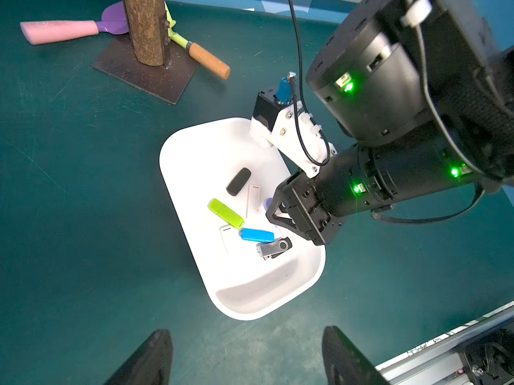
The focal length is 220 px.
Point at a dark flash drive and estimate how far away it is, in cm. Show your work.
Position in the image: (238, 182)
Opposite edges: (229, 193), (248, 169)
Apparent span = sqrt((248 - 229)^2 + (193 - 169)^2) = 31 px
Actual span ≈ 4.9 cm
Depth = focal length * actual span / apparent span = 220 * 4.9 / 31 = 34.8 cm
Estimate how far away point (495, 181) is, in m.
0.110
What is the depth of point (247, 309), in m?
0.250
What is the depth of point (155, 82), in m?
0.364
